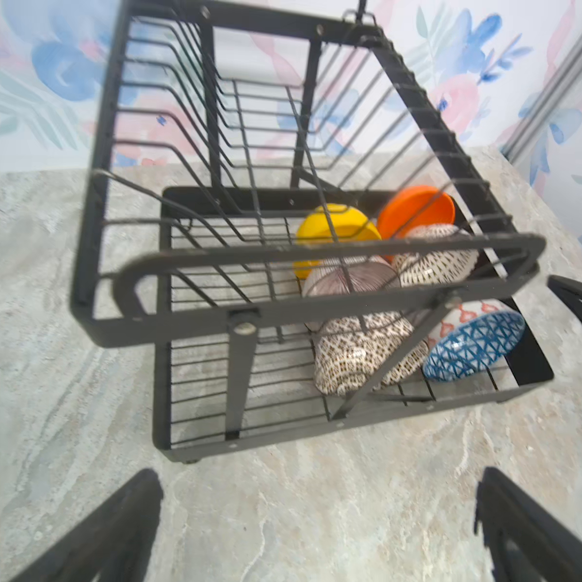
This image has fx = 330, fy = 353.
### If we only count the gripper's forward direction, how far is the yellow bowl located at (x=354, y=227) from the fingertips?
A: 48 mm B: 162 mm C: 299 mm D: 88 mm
C

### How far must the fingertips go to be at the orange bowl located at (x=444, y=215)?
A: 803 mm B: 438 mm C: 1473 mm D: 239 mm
B

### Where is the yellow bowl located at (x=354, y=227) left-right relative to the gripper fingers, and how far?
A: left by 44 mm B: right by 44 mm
B

